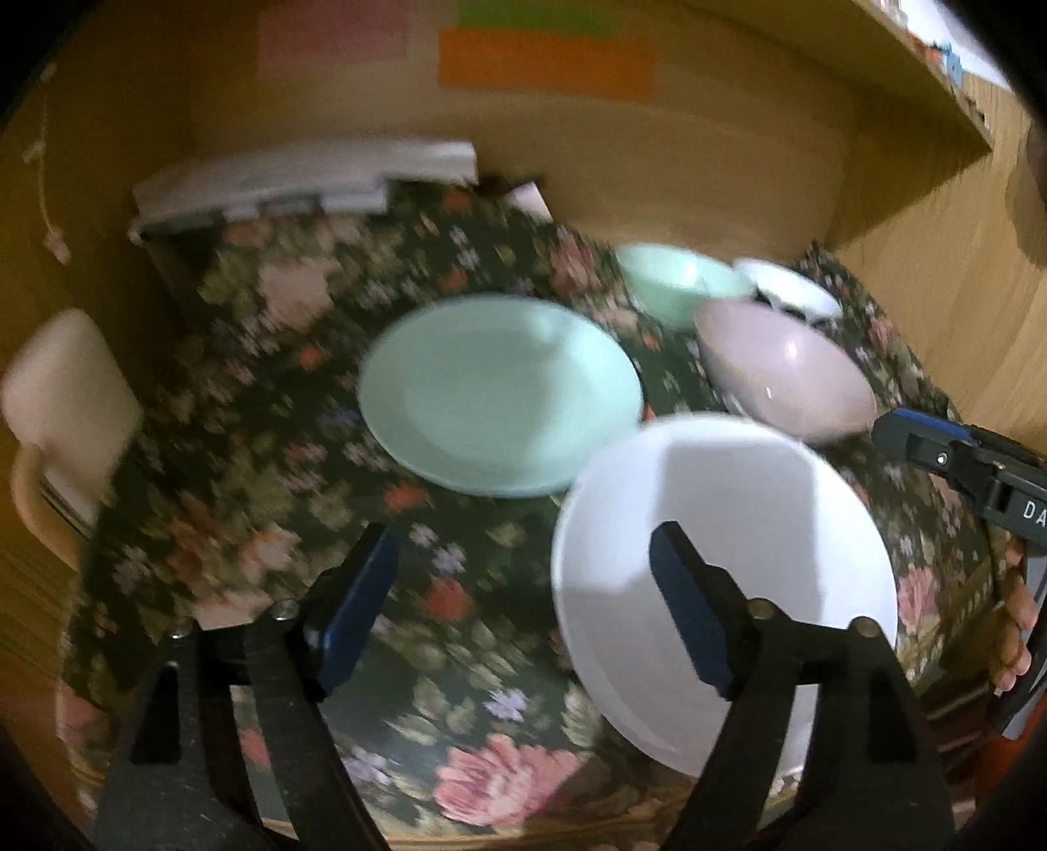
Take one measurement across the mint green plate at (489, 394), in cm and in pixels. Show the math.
Physical size ≈ 18.2 cm
Edge pixels: (358, 395), (641, 395)
Size in pixels = 641 − 358 = 283 px
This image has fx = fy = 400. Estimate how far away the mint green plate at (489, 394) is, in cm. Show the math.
Depth = focal length × physical size ÷ size in pixels = 400 × 18.2 ÷ 283 = 25.7 cm
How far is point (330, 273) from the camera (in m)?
0.24
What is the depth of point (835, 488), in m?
0.19
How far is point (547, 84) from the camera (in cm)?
27.5
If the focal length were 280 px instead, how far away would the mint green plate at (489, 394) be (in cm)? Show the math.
Depth = focal length × physical size ÷ size in pixels = 280 × 18.2 ÷ 283 = 18.0 cm
